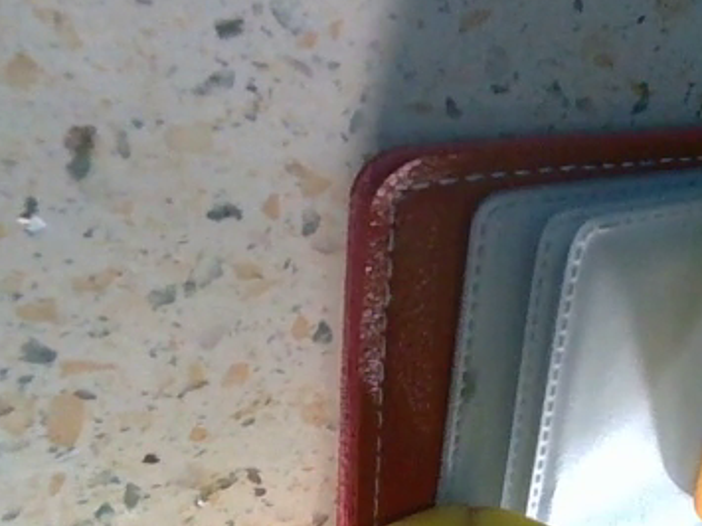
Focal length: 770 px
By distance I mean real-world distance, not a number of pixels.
[request] how far point column 406, row 366 from point column 651, row 115
[reply] Approximately 4.1 cm.
[request] Tell me the distance between the camera and point column 406, row 366.
[reply] About 7.9 cm.
[request] the depth at point column 58, row 145?
[reply] 6.2 cm from the camera.
[request] distance point column 629, row 250 and point column 58, row 145
[reply] roughly 5.6 cm
[request] How far away from the viewer does point column 453, row 471 sit?
[reply] Roughly 8.6 cm from the viewpoint.
[request] What depth would a depth sensor at the camera report for point column 629, row 250?
[reply] Point column 629, row 250 sits about 8.0 cm away.
[request] Estimate depth: point column 651, row 115.
[reply] Looks like 8.6 cm.
[request] What's the distance to point column 329, row 378 from the camera position?
[reply] Around 8.3 cm.
